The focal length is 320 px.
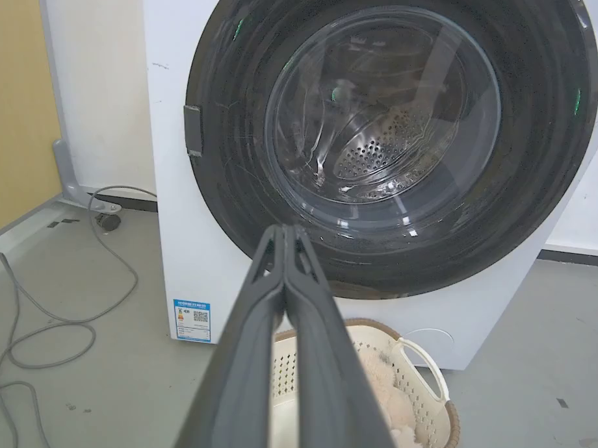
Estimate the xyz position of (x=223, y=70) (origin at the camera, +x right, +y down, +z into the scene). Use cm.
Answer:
(-8.7, -17.4, 35.4)

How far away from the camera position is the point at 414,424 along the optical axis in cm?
49.4

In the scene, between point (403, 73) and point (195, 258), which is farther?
point (195, 258)

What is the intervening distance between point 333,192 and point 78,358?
588 millimetres

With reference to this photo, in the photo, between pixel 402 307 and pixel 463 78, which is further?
pixel 402 307

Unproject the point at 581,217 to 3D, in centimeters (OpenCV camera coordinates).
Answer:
(94.4, -2.2, 104.9)

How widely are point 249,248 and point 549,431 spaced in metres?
0.674

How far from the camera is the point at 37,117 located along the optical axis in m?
0.835

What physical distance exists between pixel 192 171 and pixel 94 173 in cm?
79.6

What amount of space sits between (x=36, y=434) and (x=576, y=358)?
1127mm

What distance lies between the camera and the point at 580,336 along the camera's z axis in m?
0.821

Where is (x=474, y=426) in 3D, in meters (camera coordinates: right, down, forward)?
(0.326, 0.380, 0.593)

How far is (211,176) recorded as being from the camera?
1.364 feet

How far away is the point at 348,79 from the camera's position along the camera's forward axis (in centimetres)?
41.6

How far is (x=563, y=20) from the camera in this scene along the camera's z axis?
0.306 m

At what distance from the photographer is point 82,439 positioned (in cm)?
49.2

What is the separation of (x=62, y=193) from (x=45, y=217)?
88 millimetres

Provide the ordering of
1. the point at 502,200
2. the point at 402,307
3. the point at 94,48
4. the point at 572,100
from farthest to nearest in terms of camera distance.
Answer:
the point at 94,48 → the point at 402,307 → the point at 502,200 → the point at 572,100

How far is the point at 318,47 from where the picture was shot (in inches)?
15.00

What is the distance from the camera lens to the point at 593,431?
602 millimetres

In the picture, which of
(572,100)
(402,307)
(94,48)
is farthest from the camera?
(94,48)

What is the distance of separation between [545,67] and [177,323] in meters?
0.679

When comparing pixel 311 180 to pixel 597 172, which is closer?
pixel 311 180
